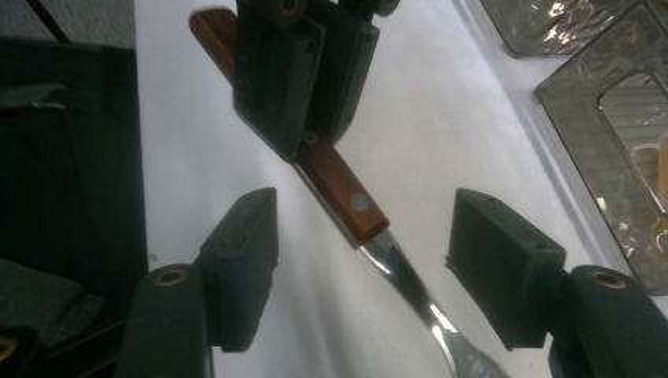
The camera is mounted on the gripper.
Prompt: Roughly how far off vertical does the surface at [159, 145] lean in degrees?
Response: Roughly 90°.

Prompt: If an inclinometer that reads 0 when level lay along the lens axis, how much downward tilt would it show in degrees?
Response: Roughly 60°.

